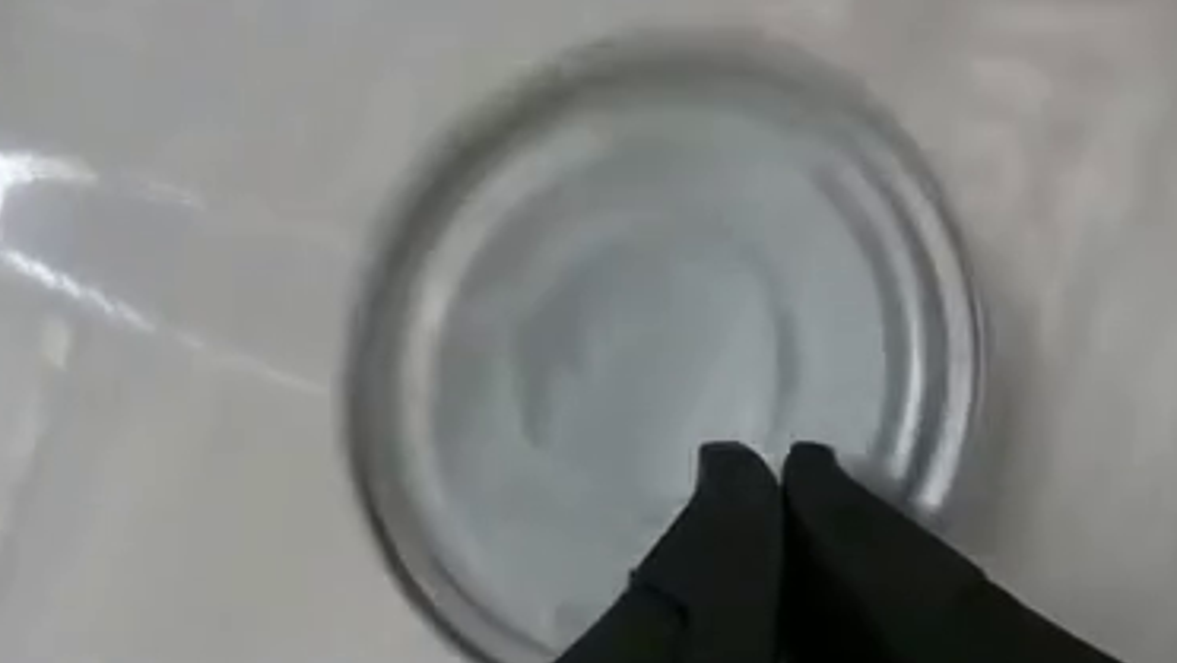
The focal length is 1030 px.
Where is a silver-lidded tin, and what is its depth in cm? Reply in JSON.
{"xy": [664, 347], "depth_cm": 16.8}
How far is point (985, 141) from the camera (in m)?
0.158
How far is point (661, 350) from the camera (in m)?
0.168
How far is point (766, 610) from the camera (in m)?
0.070
